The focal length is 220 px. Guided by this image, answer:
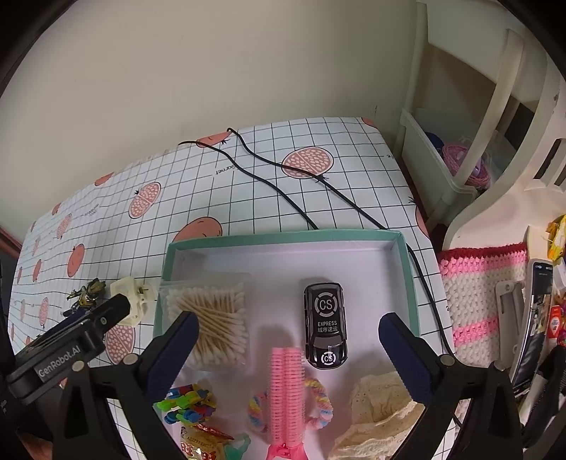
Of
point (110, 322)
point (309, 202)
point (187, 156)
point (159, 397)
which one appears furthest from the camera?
point (187, 156)

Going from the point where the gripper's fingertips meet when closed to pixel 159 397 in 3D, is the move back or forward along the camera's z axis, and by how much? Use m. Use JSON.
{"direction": "back", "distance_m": 0.071}

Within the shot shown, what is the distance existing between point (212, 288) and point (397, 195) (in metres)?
0.227

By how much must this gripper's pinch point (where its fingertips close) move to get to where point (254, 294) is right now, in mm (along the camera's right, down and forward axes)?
(-31, 5, 68)

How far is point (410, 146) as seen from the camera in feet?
1.085

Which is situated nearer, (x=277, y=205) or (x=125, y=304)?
(x=125, y=304)

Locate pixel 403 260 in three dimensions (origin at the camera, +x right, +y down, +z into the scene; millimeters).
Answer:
(101, 9, 170)

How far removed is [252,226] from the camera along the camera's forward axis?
0.771 ft

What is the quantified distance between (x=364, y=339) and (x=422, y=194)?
29.4 cm

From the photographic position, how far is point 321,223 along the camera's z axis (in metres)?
0.226

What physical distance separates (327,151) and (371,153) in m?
0.062

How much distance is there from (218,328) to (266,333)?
0.043m

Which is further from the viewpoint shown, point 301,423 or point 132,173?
point 132,173

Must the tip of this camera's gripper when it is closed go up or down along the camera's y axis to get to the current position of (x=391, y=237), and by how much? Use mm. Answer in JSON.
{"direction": "up", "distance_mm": 47}

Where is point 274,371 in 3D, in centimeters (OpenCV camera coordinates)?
(-0.9, 8.7, 13.8)

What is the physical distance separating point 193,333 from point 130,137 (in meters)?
0.470

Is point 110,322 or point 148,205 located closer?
point 110,322

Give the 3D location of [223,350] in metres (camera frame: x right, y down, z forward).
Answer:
(-0.051, 0.081, 0.156)

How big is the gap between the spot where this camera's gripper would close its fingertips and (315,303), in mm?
37

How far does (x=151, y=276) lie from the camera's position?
22.4cm

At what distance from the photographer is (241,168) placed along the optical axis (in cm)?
27.4

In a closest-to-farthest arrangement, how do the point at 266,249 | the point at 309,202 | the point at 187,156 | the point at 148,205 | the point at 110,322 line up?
the point at 110,322
the point at 266,249
the point at 309,202
the point at 148,205
the point at 187,156

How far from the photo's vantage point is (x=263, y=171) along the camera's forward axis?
10.64 inches

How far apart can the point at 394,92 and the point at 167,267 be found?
0.457 m

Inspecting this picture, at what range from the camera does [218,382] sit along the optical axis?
0.541 feet

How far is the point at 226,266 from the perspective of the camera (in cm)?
21.2

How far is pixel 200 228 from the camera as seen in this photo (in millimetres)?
243
